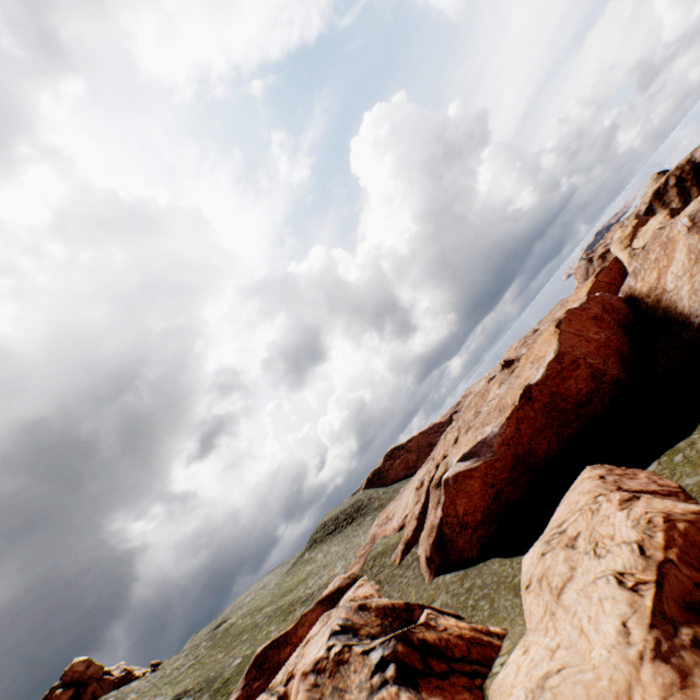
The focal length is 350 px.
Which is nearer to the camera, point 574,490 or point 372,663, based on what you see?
point 372,663

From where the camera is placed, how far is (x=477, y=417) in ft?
136

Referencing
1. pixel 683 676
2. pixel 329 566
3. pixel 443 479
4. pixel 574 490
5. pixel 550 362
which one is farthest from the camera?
pixel 329 566

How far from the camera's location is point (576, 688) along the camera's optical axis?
10.6m

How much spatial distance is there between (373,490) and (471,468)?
47.2 m

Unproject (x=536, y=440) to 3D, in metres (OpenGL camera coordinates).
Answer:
(16.54, -8.00, -31.05)

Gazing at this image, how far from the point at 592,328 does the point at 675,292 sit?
957 cm

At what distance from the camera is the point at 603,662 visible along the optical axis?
10.7 meters

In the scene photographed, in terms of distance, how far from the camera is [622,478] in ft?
66.7

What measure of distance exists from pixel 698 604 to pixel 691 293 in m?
32.3

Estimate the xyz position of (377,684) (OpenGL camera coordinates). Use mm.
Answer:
(1126, -13492, -14133)

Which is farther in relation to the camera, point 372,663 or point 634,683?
point 372,663

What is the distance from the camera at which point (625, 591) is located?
1170cm

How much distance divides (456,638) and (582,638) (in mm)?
6692

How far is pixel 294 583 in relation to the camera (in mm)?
52438

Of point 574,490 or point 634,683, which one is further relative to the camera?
point 574,490

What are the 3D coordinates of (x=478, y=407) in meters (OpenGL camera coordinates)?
(21.19, -9.47, -57.72)

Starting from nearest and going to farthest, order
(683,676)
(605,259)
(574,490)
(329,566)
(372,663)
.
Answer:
1. (683,676)
2. (372,663)
3. (574,490)
4. (329,566)
5. (605,259)

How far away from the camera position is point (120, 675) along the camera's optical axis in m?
52.8

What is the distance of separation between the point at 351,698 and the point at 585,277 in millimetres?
84781

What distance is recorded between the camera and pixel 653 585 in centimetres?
1123

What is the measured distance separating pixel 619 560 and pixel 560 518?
633cm

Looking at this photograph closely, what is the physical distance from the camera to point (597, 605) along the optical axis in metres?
12.2
